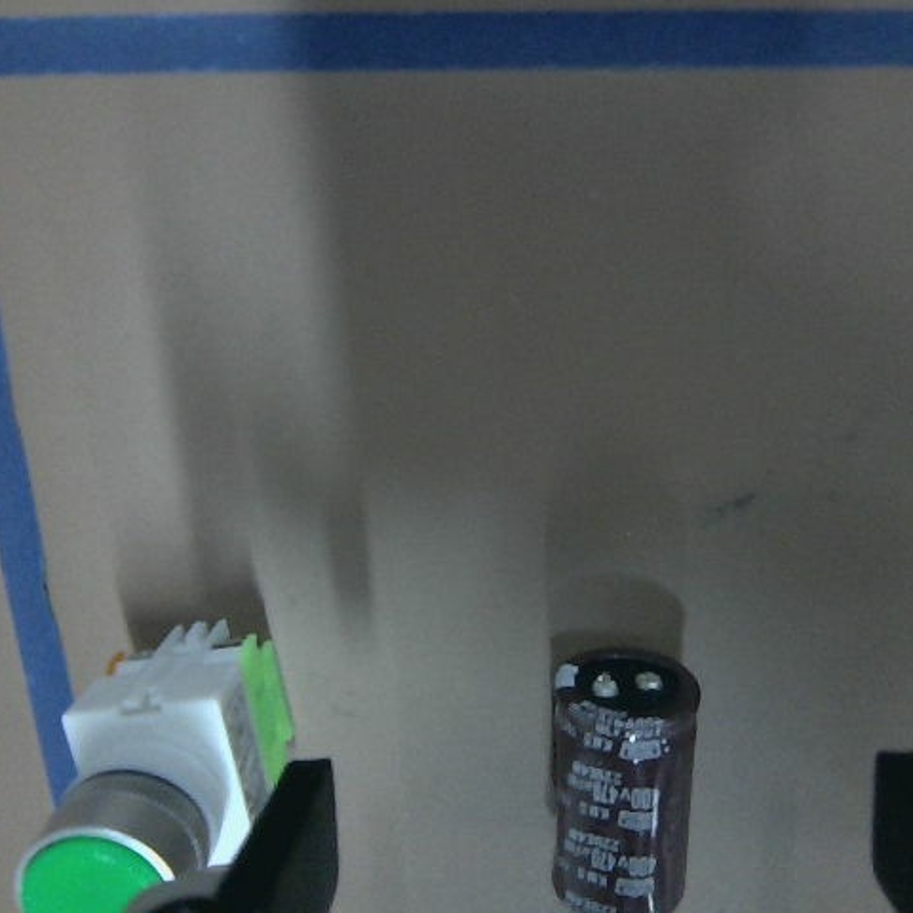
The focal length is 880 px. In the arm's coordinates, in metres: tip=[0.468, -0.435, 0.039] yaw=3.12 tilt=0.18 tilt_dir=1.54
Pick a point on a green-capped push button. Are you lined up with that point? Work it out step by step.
Green-capped push button: at (80, 874)
Spot straight below the gripper: (589, 716)
Offset right in the image ≈ -0.085 m
Offset up in the image ≈ -0.004 m
Image right, in the arm's axes = (cos(yaw), sin(yaw)) = (cos(3.12), sin(3.12)) = (-1.000, 0.022)
Image up, in the arm's axes = (-sin(yaw), cos(yaw)) = (-0.022, -1.000)
Move = offset right * image right + offset up * image up = -0.085 * (-1.000, 0.022) + (-0.004) * (-0.022, -1.000) = (0.085, 0.002) m
New position = tip + move = (0.468, -0.435) + (0.085, 0.002) = (0.553, -0.433) m
Length of the move = sqrt(0.085^2 + 0.002^2) = 0.085 m
Lined up (within 0.02 m)? 0.085 >= 0.02, so no
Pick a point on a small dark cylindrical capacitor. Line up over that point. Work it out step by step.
Small dark cylindrical capacitor: at (626, 704)
Spot straight below the gripper: (589, 716)
Offset right in the image ≈ 0.008 m
Offset up in the image ≈ 0.001 m
Image right, in the arm's axes = (cos(yaw), sin(yaw)) = (cos(3.12), sin(3.12)) = (-1.000, 0.022)
Image up, in the arm's axes = (-sin(yaw), cos(yaw)) = (-0.022, -1.000)
Move = offset right * image right + offset up * image up = 0.008 * (-1.000, 0.022) + 0.001 * (-0.022, -1.000) = (-0.008, -0.001) m
New position = tip + move = (0.468, -0.435) + (-0.008, -0.001) = (0.460, -0.436) m
Length of the move = sqrt((-0.008)^2 + (-0.001)^2) = 0.008 m
Lined up before the move (within 0.02 m)? 0.008 < 0.02, so yes
